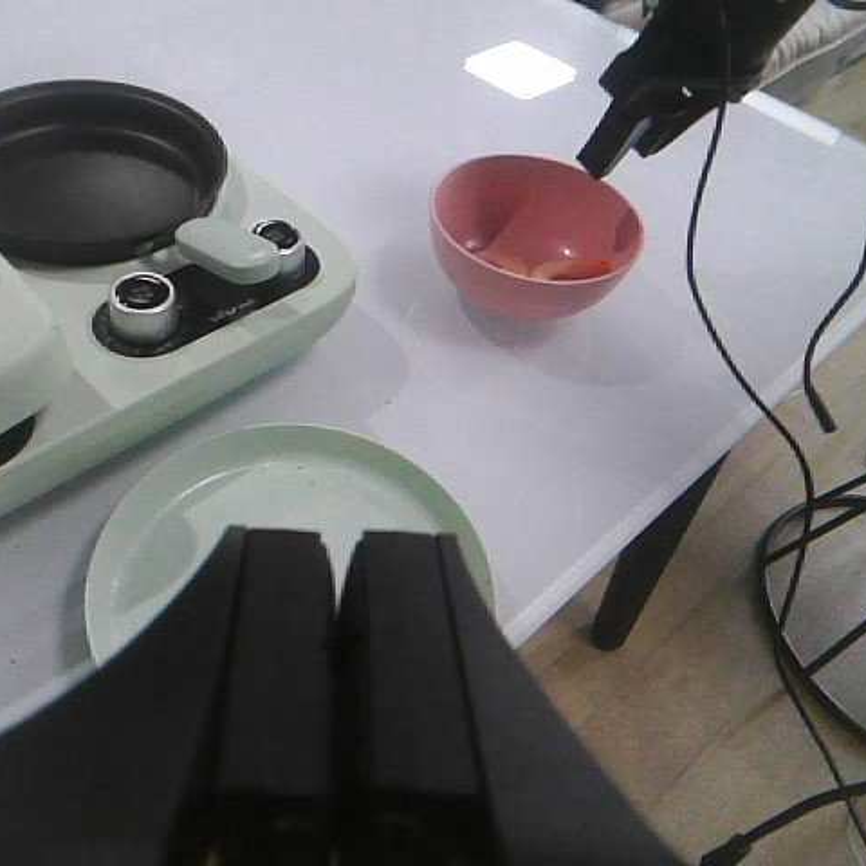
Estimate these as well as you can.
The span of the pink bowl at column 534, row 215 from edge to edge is 13.4 cm.
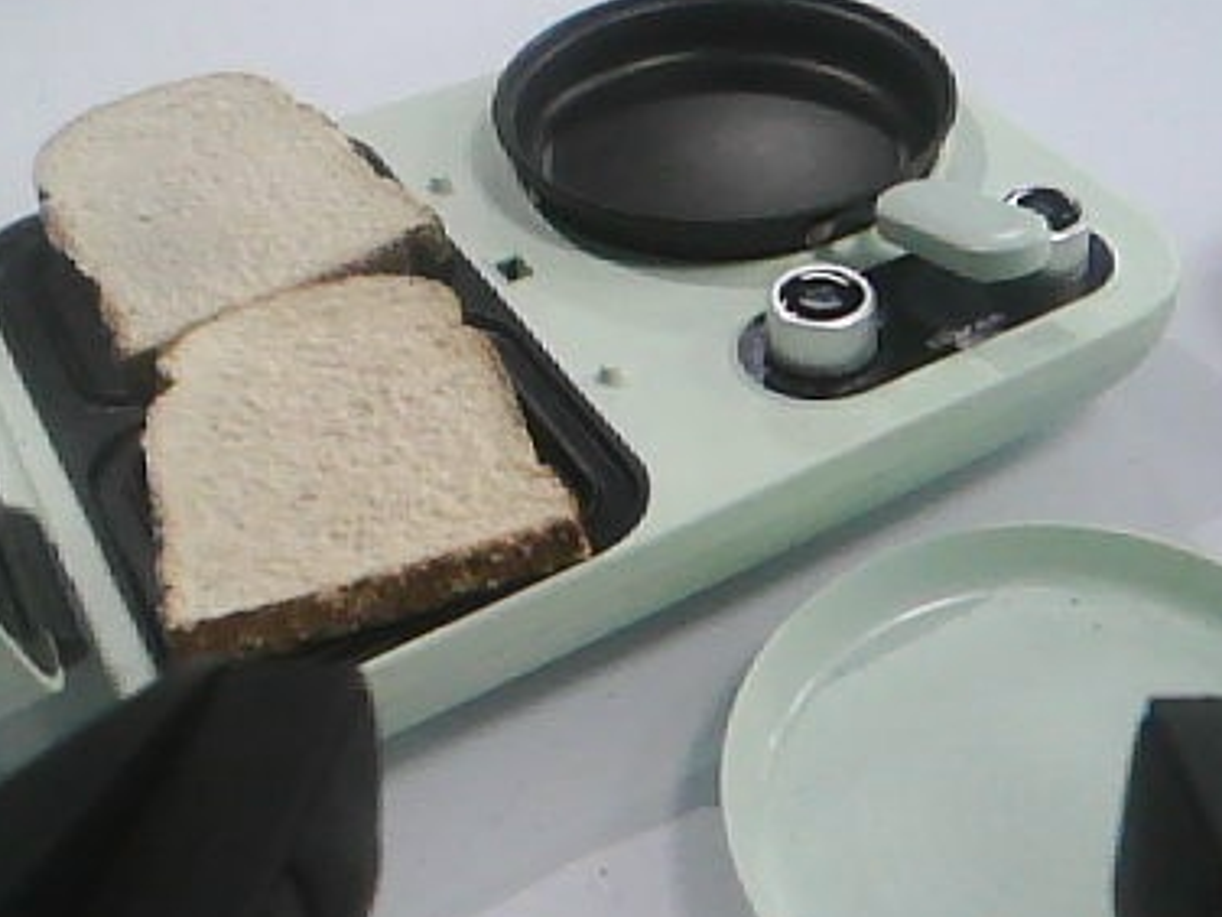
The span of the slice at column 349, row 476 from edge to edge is 10.0 cm.
